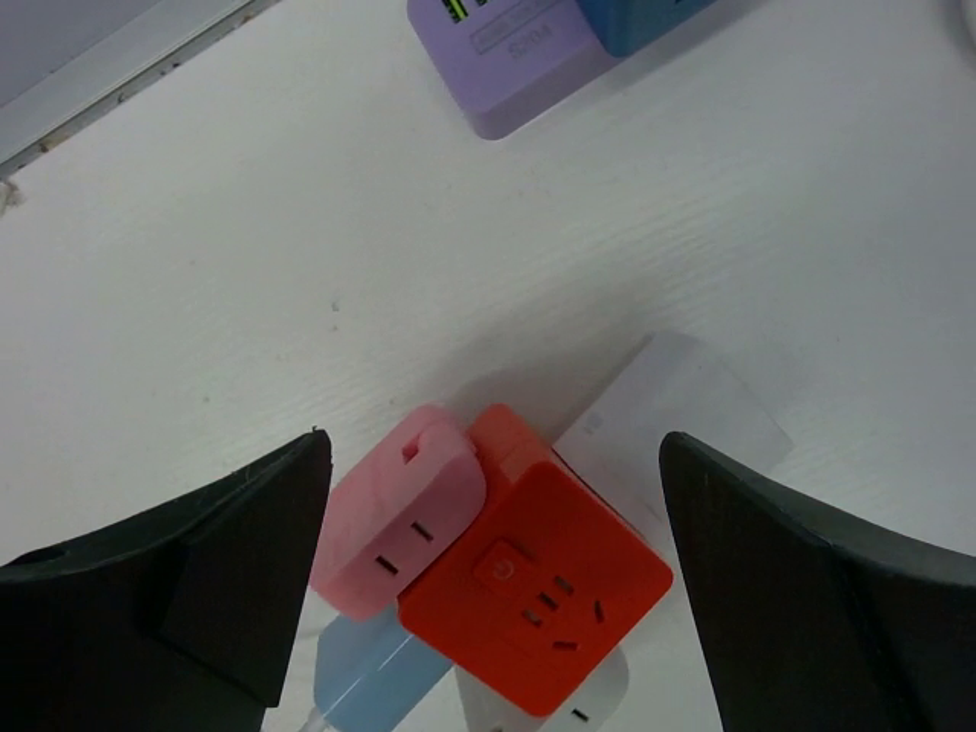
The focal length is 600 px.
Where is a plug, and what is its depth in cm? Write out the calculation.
Position in the image: (407, 499)
Edge pixels: (316, 591), (467, 440)
Size in pixels = sqrt((467 - 316)**2 + (591 - 440)**2) = 214 px
Actual size ~ 5.5 cm
Depth = focal length * actual size / size in pixels = 600 * 5.5 / 214 = 15.4 cm
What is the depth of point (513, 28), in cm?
19.4
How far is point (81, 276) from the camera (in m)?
0.26
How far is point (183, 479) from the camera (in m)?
0.26
